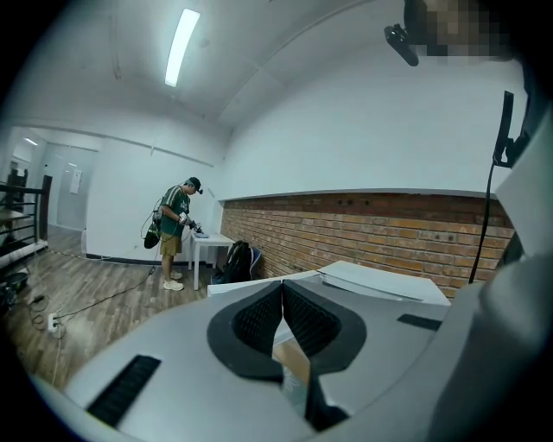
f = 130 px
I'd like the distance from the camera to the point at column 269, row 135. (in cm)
142.4 cm
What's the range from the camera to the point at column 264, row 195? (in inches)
53.1 in
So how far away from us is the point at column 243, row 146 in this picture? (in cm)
191.8 cm
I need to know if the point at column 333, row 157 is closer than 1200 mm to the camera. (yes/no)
Yes
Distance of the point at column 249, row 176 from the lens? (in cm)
160.2 cm
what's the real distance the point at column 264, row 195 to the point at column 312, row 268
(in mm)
852 mm
